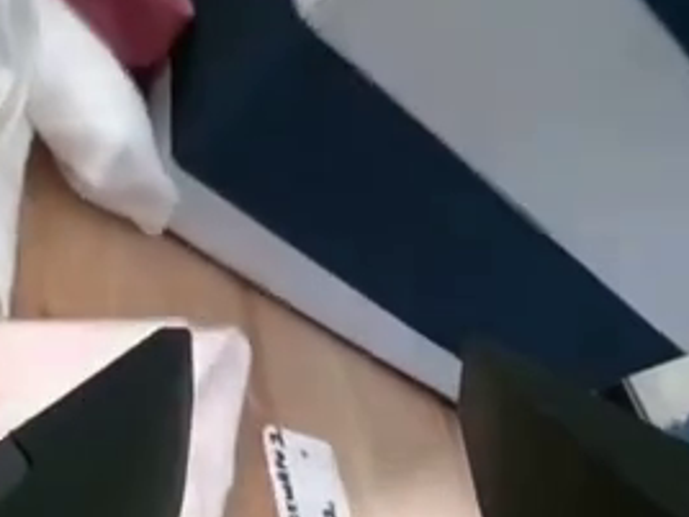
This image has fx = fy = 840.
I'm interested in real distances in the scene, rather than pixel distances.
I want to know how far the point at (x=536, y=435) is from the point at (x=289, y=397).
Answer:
20.5cm
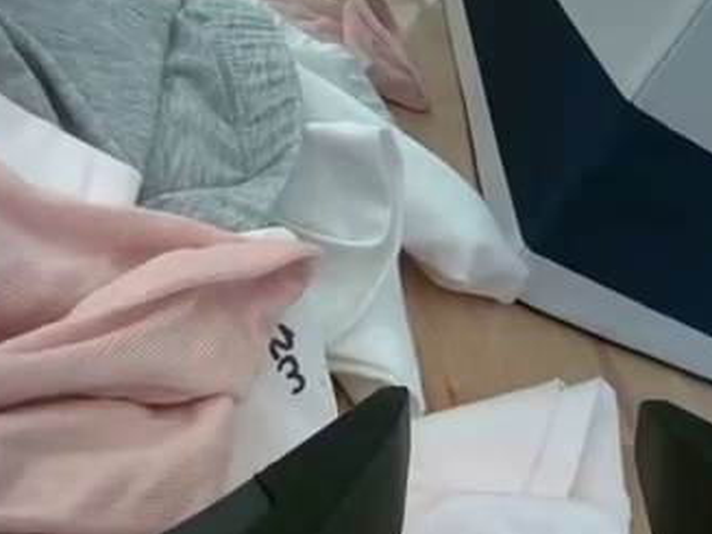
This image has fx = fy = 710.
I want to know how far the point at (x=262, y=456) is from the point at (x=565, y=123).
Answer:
15.5cm
